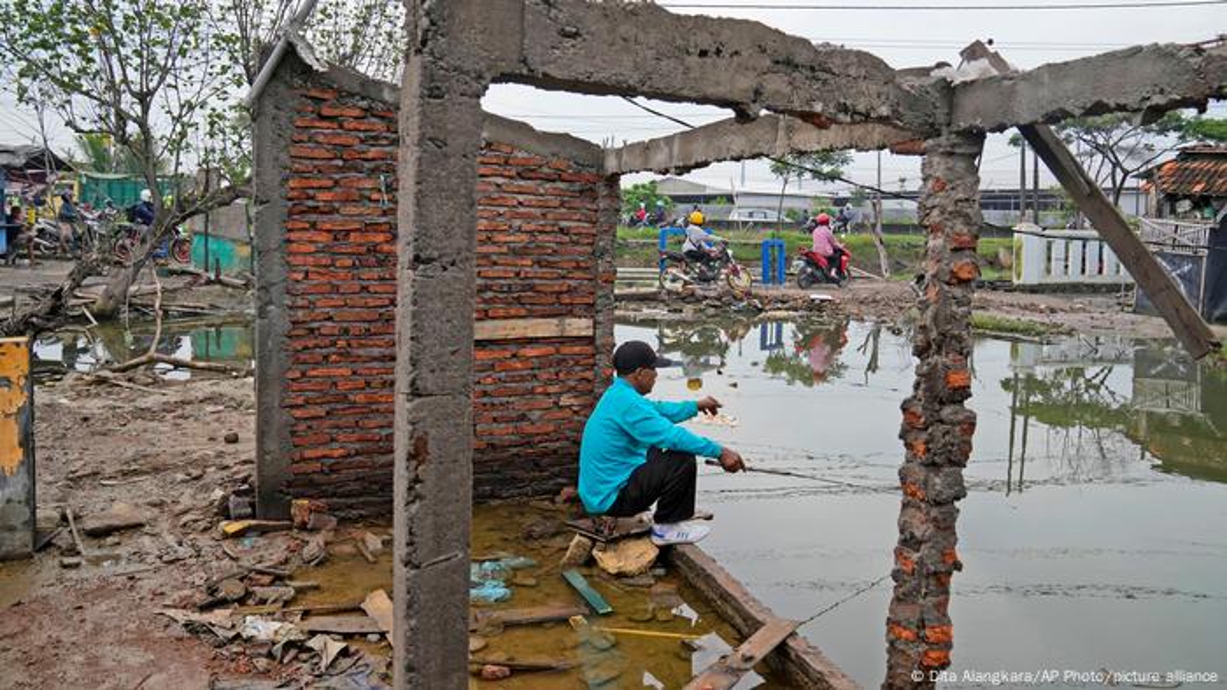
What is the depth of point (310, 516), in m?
5.969
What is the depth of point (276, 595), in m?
4.852
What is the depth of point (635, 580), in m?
5.516
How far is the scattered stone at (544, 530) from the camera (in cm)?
617.2
